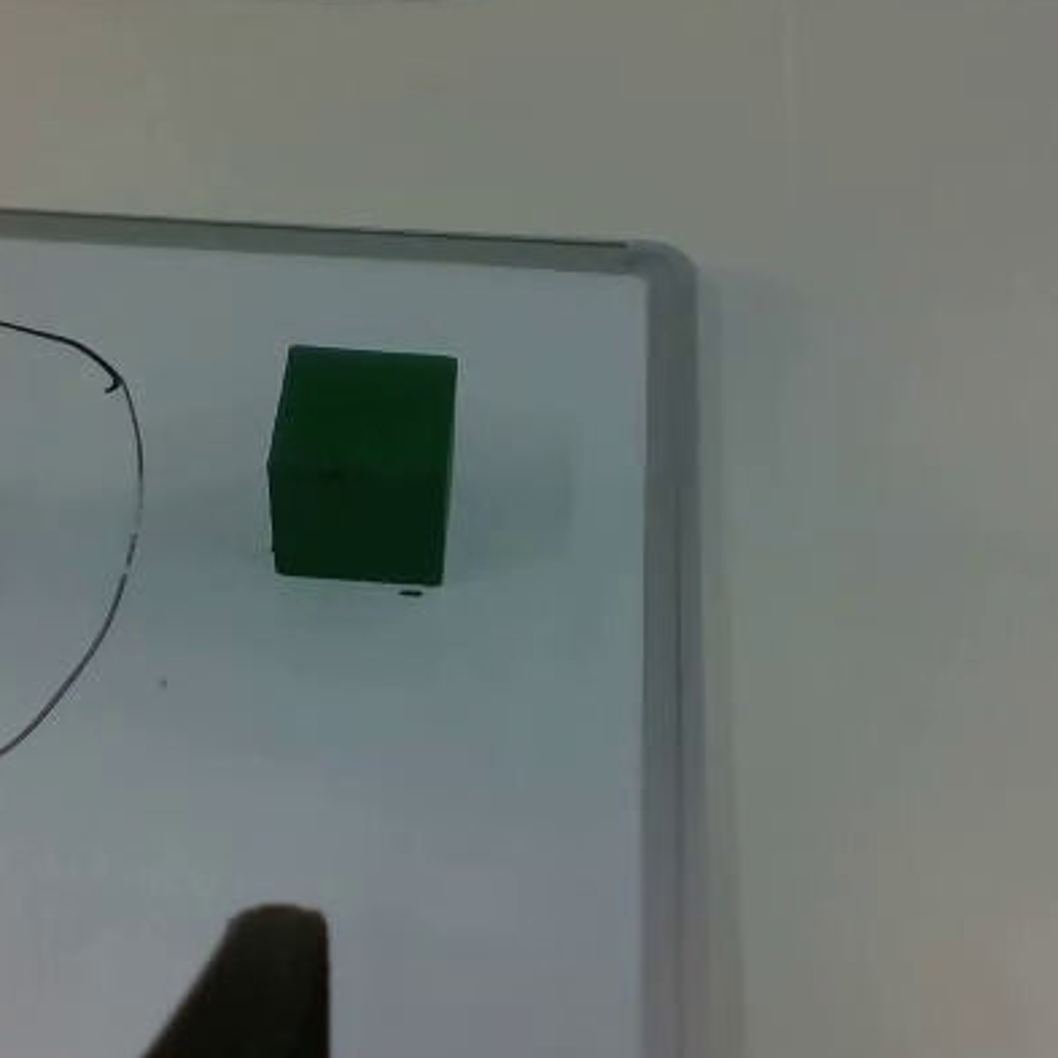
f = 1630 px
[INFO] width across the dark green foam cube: 50 mm.
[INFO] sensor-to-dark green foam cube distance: 453 mm.
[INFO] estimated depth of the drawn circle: 537 mm.
